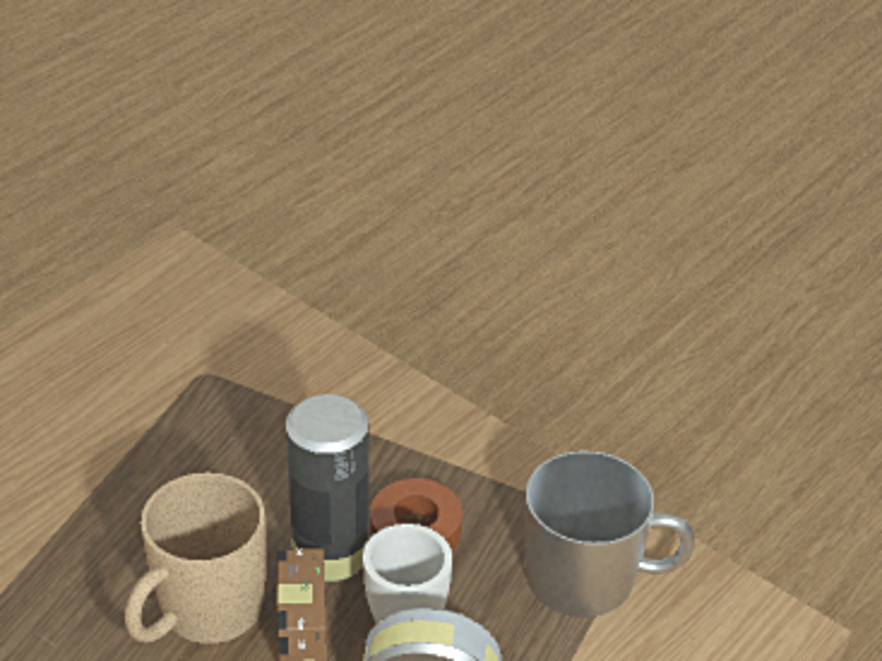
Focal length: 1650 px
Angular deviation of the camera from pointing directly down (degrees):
49
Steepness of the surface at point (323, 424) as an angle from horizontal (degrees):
0
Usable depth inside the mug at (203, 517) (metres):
0.08
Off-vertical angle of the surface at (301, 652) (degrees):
0
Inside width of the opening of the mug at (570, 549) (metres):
0.08
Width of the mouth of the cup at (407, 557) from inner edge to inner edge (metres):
0.05
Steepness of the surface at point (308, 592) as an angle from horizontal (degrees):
0
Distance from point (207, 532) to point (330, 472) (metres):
0.12
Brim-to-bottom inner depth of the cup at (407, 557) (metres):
0.05
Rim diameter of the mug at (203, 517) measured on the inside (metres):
0.07
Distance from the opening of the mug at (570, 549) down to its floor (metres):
0.08
